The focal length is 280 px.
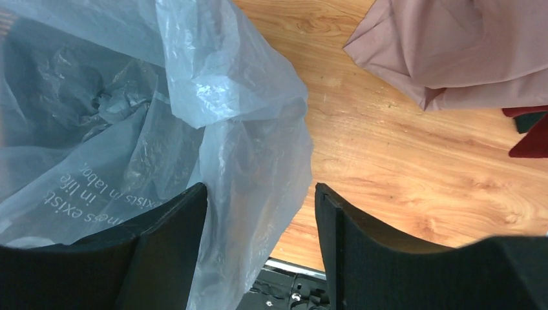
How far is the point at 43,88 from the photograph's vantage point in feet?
0.866

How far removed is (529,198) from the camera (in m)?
0.394

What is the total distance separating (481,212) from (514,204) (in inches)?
1.79

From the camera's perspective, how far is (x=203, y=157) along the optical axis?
0.443ft

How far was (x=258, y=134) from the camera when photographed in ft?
0.455

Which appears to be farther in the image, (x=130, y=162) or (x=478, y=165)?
(x=478, y=165)

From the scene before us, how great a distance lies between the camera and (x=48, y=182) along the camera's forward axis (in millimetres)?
258

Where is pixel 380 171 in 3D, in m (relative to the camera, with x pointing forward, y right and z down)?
(0.412, 0.162, 0.027)

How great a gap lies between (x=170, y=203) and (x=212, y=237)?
37mm

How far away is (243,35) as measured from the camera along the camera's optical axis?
0.375ft

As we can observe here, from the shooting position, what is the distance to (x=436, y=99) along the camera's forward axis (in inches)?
11.73

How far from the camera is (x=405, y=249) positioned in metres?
0.062

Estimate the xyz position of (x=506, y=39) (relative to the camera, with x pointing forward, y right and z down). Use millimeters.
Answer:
(190, 162, -78)

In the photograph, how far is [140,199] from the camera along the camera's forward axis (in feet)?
0.991

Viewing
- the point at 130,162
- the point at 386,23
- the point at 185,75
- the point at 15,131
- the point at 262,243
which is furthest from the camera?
the point at 386,23

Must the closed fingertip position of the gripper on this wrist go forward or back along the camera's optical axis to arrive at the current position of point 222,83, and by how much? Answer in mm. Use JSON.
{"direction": "back", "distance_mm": 37}

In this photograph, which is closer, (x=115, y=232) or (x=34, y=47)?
(x=115, y=232)

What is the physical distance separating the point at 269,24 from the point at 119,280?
0.390m

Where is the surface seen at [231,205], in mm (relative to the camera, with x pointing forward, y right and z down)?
(134, -20, 25)

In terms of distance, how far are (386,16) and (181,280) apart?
38.7 cm

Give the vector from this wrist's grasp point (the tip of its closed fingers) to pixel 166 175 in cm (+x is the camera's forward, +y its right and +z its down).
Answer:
(16.6, -11.3, 0.6)

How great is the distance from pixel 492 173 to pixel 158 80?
0.470 metres

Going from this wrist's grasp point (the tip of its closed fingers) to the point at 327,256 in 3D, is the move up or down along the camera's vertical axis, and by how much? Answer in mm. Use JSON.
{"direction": "down", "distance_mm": 23}

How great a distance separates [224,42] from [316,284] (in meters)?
0.441

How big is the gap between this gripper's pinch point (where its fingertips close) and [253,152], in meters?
0.022

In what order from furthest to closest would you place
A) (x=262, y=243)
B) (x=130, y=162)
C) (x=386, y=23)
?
(x=386, y=23), (x=130, y=162), (x=262, y=243)

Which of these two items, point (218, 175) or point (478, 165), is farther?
point (478, 165)
